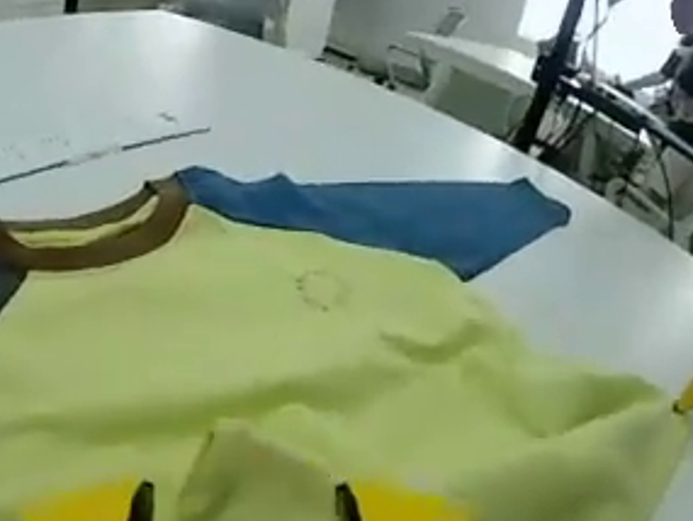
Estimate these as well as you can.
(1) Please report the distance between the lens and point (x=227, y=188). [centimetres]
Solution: 34.8
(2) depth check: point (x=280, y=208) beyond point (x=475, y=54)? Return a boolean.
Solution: False
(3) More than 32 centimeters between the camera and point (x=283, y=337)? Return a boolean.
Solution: False
